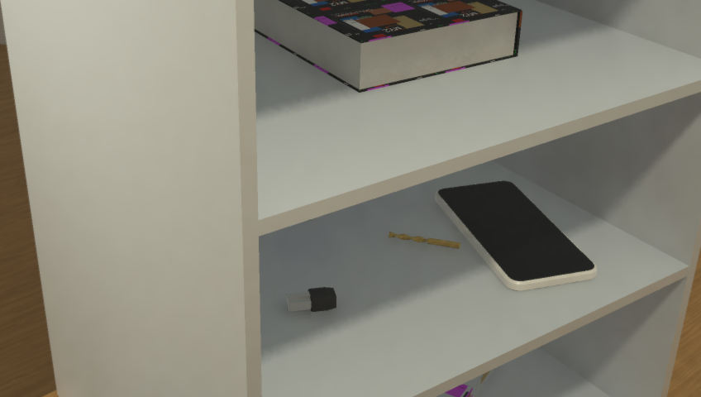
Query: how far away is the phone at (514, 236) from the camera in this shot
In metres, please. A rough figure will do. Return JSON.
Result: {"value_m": 0.74}
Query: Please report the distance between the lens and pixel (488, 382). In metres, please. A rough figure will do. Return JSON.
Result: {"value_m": 0.84}
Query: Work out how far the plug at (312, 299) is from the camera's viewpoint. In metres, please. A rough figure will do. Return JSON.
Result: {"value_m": 0.66}
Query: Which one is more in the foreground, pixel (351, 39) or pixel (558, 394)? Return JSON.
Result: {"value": "pixel (351, 39)"}
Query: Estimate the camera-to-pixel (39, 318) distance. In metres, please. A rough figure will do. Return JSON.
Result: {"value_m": 2.23}
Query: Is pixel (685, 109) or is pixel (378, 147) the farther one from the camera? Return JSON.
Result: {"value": "pixel (685, 109)"}
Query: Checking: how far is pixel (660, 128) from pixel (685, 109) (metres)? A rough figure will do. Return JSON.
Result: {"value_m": 0.03}
